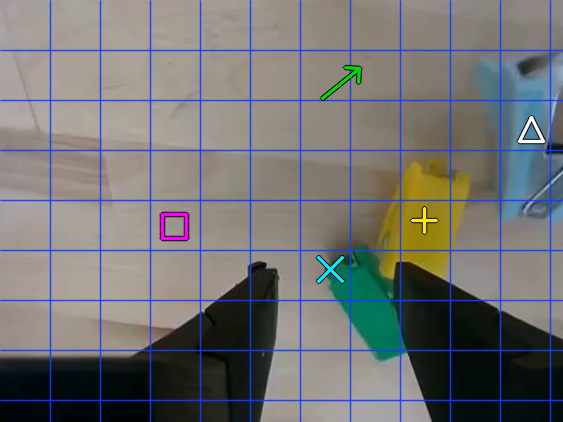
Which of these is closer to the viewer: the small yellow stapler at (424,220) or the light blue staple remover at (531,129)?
the light blue staple remover
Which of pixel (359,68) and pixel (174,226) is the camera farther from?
pixel (174,226)
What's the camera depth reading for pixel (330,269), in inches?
approximately 5.5 inches
